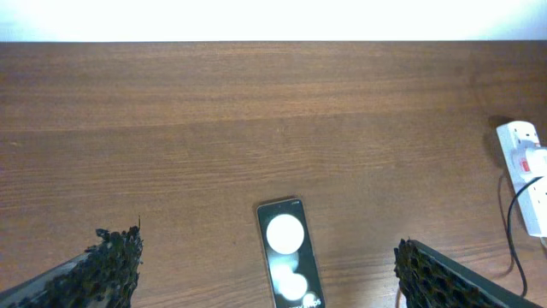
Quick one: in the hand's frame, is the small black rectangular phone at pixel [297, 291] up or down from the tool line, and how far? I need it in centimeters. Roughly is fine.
down 28

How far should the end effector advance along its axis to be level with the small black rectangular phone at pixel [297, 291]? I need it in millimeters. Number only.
201

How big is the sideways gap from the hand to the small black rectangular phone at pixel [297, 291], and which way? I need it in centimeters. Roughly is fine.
right 3

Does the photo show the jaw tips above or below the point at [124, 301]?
above

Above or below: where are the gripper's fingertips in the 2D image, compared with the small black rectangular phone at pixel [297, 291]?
above

